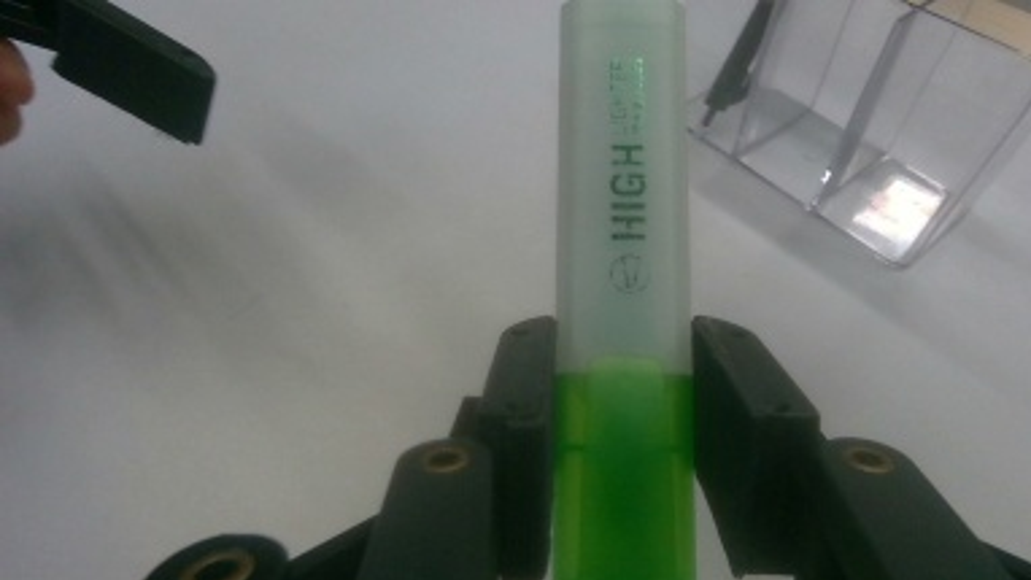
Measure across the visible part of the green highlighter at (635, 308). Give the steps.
Actual size ~ 1.9 cm
Endpoints: (560, 308), (689, 308)
Size in pixels = 689 - 560 = 129 px
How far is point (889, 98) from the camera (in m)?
0.189
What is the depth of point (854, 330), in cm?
20.9
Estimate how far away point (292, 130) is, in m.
0.267
